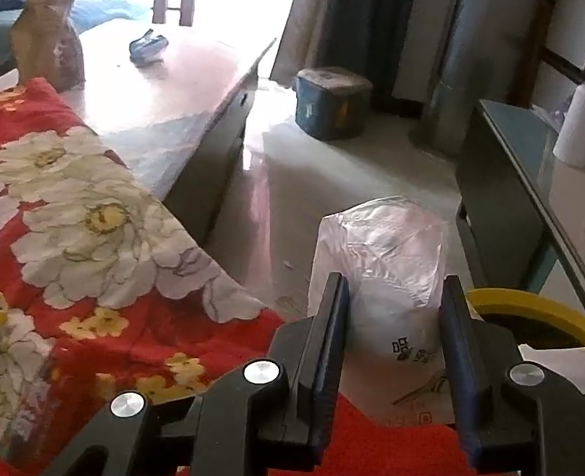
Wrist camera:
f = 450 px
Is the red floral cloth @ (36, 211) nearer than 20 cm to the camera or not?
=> no
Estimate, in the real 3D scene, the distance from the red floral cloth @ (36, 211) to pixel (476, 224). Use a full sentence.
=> Measured in 3D, the distance from the red floral cloth @ (36, 211) to pixel (476, 224) is 109.3 cm.
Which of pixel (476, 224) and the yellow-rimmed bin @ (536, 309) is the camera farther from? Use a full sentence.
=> Of the two, pixel (476, 224) and the yellow-rimmed bin @ (536, 309), the farther is pixel (476, 224).
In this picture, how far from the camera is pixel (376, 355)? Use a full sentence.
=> The distance from the camera to pixel (376, 355) is 11.2 cm.
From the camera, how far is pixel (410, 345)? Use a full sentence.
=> The camera sees pixel (410, 345) at a depth of 10.8 cm.
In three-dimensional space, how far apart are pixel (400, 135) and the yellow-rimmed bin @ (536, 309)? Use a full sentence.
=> The 3D distance between pixel (400, 135) and the yellow-rimmed bin @ (536, 309) comes to 166.9 cm.
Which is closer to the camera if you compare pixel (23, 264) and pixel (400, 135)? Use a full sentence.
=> Measured from the camera, the closer of pixel (23, 264) and pixel (400, 135) is pixel (23, 264).
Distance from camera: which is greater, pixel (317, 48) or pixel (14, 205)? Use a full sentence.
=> Between pixel (317, 48) and pixel (14, 205), the greater distance from the camera belongs to pixel (317, 48).
